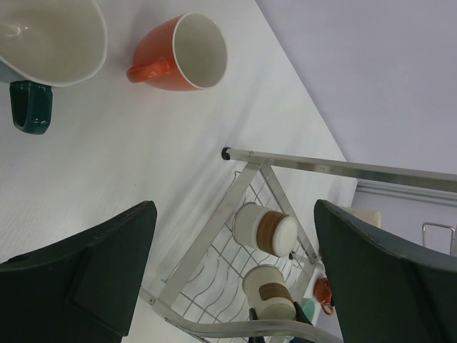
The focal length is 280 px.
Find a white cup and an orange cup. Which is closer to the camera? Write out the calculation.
White cup: pixel (265, 289), depth ≈ 44.6 cm
Orange cup: pixel (164, 63), depth ≈ 29.0 cm
Compare the depths: 29.0 < 44.6
Closer to the camera: orange cup
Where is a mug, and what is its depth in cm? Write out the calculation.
Position in the image: (267, 230)
Opposite edges: (235, 220), (295, 240)
Apparent size = √((295 - 235)² + (240 - 220)²) = 63 px
Real size ≈ 10.2 cm
Distance = focal length × real size / apparent size = 280 × 10.2 / 63 = 45.3 cm
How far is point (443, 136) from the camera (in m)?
0.66
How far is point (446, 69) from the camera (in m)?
0.50
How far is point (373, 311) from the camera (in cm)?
8.5
